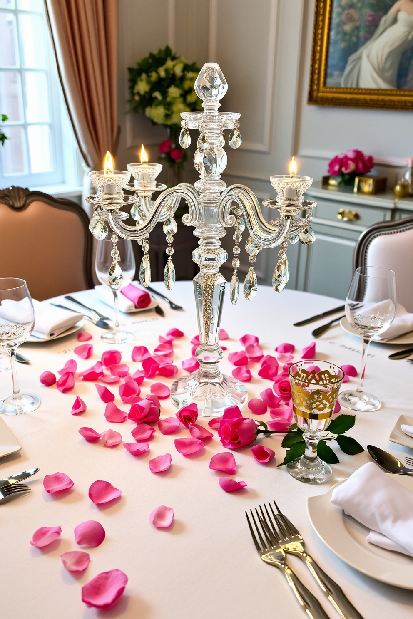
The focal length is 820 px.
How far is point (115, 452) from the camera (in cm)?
110.7
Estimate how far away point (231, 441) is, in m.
1.108
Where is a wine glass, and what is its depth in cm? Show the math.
Pixel: (368, 322)
Edge pixels: (358, 409), (376, 267)
Apparent size = sqrt((376 - 358)**2 + (409 - 267)**2) = 143 px
Real size ~ 21.5 cm
Depth = focal length * real size / apparent size = 820 * 21.5 / 143 = 123.3 cm
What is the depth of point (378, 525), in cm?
94.9
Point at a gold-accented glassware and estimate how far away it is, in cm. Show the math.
Pixel: (312, 414)
Edge pixels: (309, 483), (316, 361)
Apparent size = sqrt((316 - 309)**2 + (483 - 361)**2) = 122 px
Real size ~ 15.3 cm
Depth = focal length * real size / apparent size = 820 * 15.3 / 122 = 102.8 cm
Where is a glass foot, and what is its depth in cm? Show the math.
Pixel: (208, 394)
Edge pixels: (171, 392), (247, 396)
Apparent size = sqrt((247 - 171)**2 + (396 - 392)**2) = 76 px
Real size ~ 11.4 cm
Depth = focal length * real size / apparent size = 820 * 11.4 / 76 = 123.0 cm
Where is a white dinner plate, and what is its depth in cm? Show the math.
Pixel: (60, 335)
Edge pixels: (26, 341), (84, 323)
Apparent size = sqrt((84 - 26)**2 + (341 - 323)**2) = 61 px
Real size ~ 10.7 cm
Depth = focal length * real size / apparent size = 820 * 10.7 / 61 = 143.8 cm
